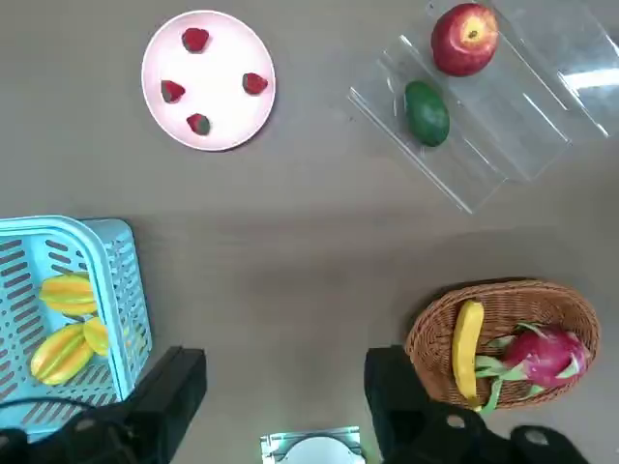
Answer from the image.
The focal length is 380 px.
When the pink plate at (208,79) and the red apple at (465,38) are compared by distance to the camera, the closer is the red apple.
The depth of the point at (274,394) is 716 mm.
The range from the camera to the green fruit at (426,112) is 525 mm.
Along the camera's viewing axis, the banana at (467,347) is 653 mm out.
